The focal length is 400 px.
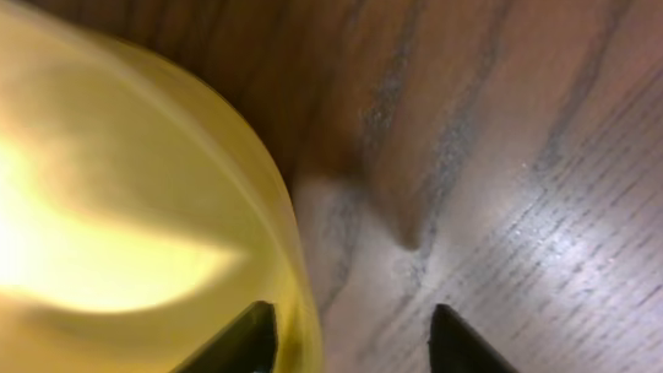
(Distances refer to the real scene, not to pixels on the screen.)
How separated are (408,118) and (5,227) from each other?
0.376 ft

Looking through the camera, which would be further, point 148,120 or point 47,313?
point 47,313

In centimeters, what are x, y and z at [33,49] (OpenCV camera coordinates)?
(-6.8, -3.1, 9.4)

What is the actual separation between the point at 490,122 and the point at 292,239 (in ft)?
0.196

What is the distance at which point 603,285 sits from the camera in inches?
4.37

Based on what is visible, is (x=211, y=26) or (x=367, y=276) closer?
(x=211, y=26)

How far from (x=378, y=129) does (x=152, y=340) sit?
0.097 meters

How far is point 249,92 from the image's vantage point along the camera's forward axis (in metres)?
0.097

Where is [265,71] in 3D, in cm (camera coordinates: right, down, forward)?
(-1.6, -2.7, 9.5)

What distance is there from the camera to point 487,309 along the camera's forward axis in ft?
0.384

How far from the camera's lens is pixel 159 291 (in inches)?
4.70

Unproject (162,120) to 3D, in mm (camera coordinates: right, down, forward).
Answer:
(-40, -16, 97)

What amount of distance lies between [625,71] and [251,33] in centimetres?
8.7

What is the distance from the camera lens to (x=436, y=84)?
93 mm

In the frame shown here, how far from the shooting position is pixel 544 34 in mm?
87

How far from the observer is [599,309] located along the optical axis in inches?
4.51

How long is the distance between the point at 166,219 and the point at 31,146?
3.7 cm

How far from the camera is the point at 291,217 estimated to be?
0.108m

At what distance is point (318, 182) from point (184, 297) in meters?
0.055

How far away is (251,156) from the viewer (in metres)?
0.100
